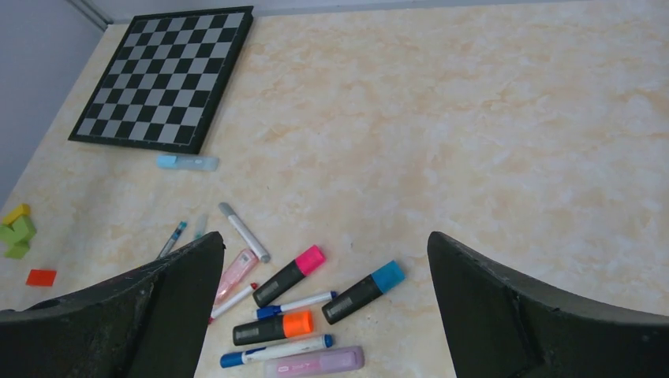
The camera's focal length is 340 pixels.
Camera-to-pixel <499, 46> range? A rough figure will do.
Answer:
Around 48 cm.
is pixel <203, 47> more distant from the lens than pixel <383, 311>
Answer yes or no.
Answer:
Yes.
What is the distance between pixel <497, 174> and pixel <499, 46>, measured point to point? A rough figure will do.
Answer:
Around 20 cm.
For this image, is the camera closer to pixel <200, 19> or not, when compared with pixel <394, 25>? Answer yes or no.
Answer:
No.
For the log: distance between pixel <203, 47> and pixel <200, 19>? A rough figure will do.
Answer:
Around 8 cm.
Camera-to-pixel <351, 296> range? A rough figure will do.
Answer:
Around 40 cm.
From this vantage point, how far off is pixel <497, 174>? A rough figure will do.
Answer:
Around 42 cm.
Measure how far pixel <383, 311> and pixel <394, 25> are from each other. A rough figure will do.
Answer:
Around 44 cm.
